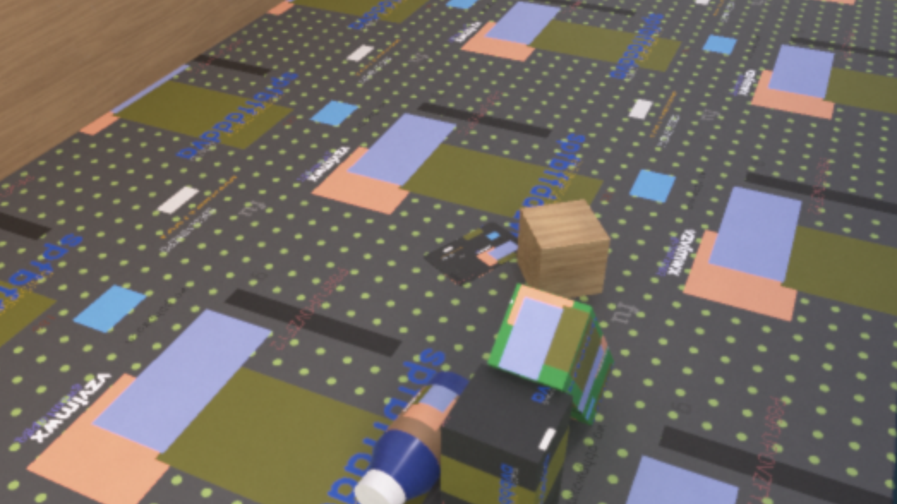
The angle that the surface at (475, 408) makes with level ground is 0°.
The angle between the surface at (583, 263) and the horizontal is 90°.
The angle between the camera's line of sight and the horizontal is 38°.
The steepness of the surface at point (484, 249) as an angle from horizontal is 0°.
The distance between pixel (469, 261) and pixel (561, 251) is 4.1 inches.
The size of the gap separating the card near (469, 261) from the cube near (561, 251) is 0.2 inches.
